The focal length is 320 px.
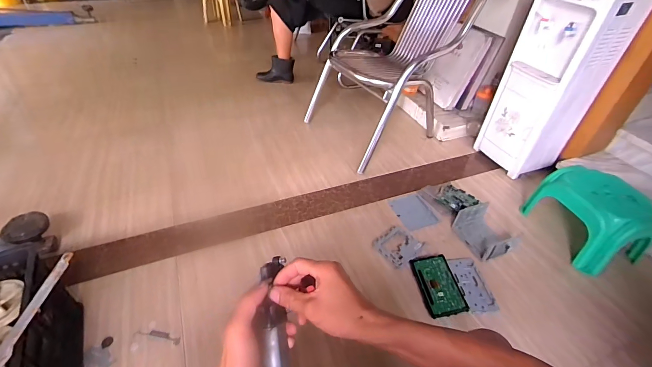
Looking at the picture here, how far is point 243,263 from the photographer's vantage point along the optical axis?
1.11 meters

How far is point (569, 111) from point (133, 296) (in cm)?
160.3

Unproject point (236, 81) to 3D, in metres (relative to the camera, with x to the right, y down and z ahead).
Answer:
(-0.587, -0.672, 2.132)

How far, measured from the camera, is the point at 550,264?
114.7cm

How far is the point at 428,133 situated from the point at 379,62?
0.43 m

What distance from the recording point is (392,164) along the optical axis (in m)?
1.51

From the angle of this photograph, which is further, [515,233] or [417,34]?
[417,34]

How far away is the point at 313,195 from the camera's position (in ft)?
4.38

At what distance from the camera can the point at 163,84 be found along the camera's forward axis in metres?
2.20

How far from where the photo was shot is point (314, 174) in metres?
1.44

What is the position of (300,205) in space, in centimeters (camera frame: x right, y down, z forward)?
(-10.0, 8.9, 128.5)

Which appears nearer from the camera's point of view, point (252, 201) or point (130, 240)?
point (130, 240)

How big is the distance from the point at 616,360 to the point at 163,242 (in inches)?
56.83

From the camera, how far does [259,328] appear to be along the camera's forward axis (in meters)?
0.38

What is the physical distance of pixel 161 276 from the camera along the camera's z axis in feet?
3.44

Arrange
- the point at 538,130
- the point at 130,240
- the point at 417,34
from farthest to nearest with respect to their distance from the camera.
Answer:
the point at 417,34 > the point at 538,130 > the point at 130,240

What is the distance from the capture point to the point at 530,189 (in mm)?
1368

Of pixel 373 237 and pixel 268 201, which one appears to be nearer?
pixel 373 237

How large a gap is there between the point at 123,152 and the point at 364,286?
129.7 centimetres

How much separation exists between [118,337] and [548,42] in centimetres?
164.8

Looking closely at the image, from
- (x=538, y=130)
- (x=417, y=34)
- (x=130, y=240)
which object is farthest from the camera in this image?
(x=417, y=34)

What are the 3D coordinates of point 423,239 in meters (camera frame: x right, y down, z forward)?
(0.351, 0.203, 1.164)

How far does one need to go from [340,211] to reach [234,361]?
3.173 ft
